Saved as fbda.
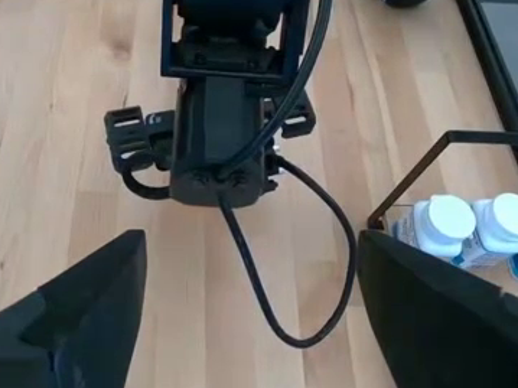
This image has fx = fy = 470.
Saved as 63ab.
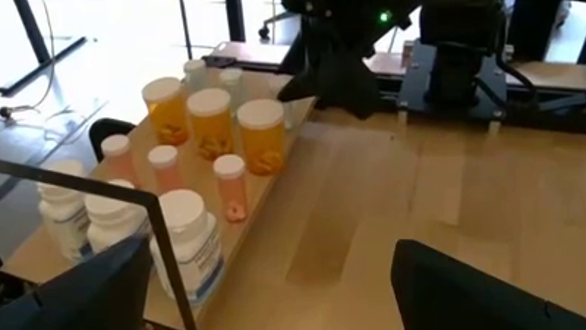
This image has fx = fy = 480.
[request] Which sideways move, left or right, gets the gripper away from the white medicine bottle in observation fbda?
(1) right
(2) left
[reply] (2) left
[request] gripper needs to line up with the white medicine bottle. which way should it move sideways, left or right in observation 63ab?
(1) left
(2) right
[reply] (1) left
